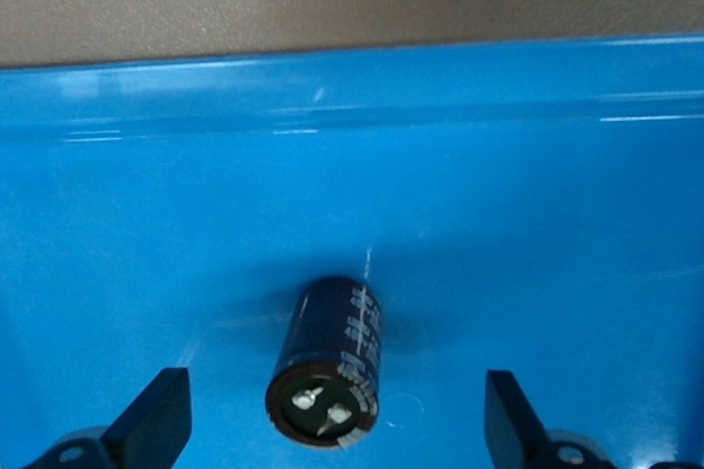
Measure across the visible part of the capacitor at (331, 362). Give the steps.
Real size: about 2.7 cm
Edges: (277, 360), (380, 364)
Size in the image = sqrt((380 - 277)^2 + (364 - 360)^2) = 103 px
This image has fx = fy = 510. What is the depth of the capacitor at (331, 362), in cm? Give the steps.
Distance = focal length * real size / size in the image = 510 * 2.7 / 103 = 13.4 cm
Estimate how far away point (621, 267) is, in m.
0.164
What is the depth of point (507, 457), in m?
0.125
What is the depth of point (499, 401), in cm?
13.3
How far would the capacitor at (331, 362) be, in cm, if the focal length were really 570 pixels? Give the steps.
Distance = focal length * real size / size in the image = 570 * 2.7 / 103 = 14.9 cm
